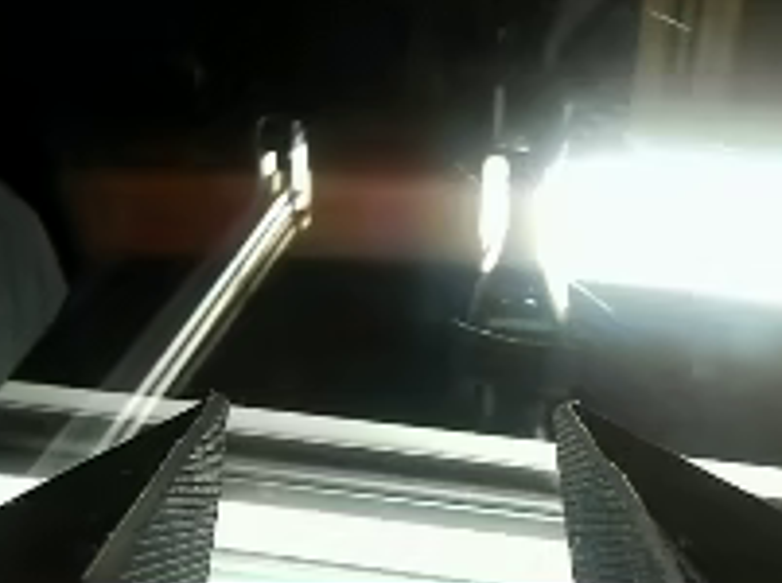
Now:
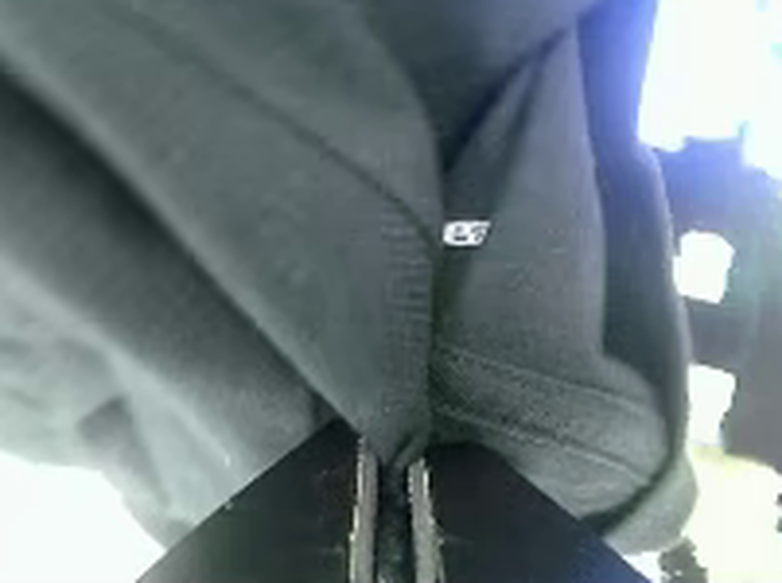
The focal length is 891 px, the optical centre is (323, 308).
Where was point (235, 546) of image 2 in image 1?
on the gripper
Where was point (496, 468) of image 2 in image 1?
on the gripper
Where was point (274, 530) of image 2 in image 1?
on the gripper
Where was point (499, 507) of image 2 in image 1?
on the gripper
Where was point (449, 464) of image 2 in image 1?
on the gripper
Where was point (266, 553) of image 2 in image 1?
on the gripper
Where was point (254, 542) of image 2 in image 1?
on the gripper
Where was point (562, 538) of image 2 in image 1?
on the gripper
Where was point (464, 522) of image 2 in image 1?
on the gripper
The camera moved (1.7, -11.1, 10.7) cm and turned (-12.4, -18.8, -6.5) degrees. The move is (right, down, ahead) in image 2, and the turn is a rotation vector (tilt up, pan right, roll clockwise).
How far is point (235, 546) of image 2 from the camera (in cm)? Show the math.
Same point in image 1: it moves with the camera, so can't triangulate
Depth ≈ 11.2 cm
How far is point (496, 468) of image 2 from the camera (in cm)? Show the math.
Same point in image 1: it moves with the camera, so can't triangulate
Depth ≈ 14.0 cm
